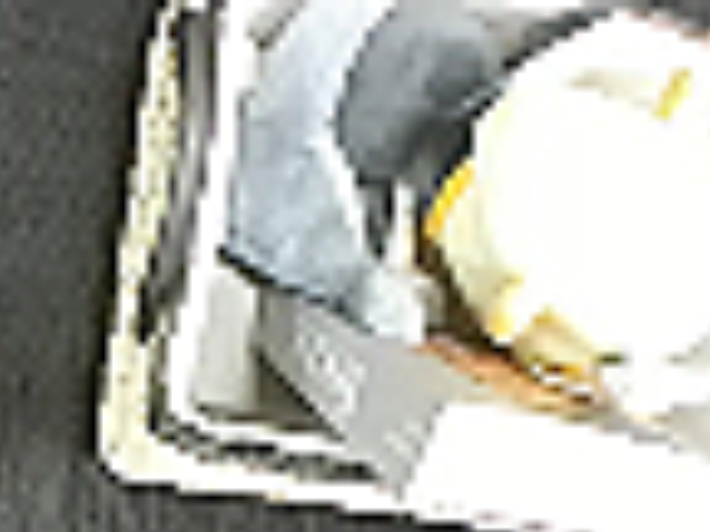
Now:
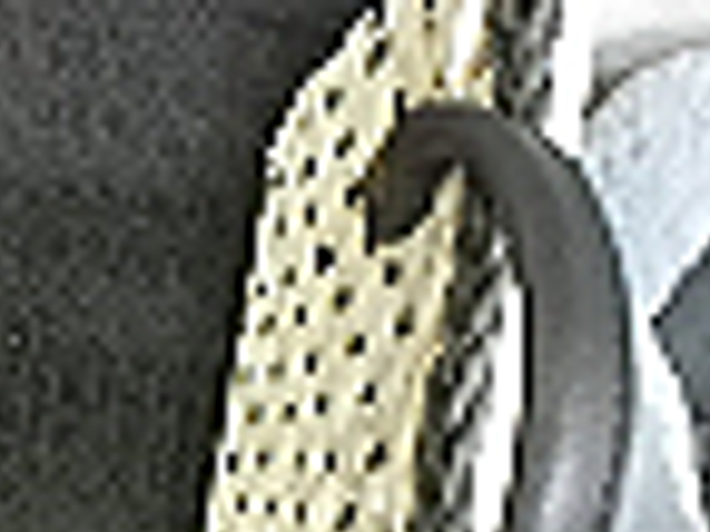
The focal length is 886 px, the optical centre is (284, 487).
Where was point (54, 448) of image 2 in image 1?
[30, 232]
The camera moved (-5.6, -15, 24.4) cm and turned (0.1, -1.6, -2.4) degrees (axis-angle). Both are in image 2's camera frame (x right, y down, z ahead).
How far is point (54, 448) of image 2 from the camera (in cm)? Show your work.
Same point in image 1: (30, 232)
Lens distortion: small
Without the rotation = (30, 232) rotated by (-0.1, 1.6, 2.4) degrees = (67, 226)
Disparity in y = 226 − 448 = -222 px
Pixels from centre = 226 − 487 = -261 px
Depth = (focal length × move down − pixels from centre × move ahead) ÷ disparity = (886 × (-15) − (-261) × 24.4) ÷ (-222) = (-13290 − (-6368.4)) ÷ (-222) = -6921.6 ÷ (-222) = 31.2 cm
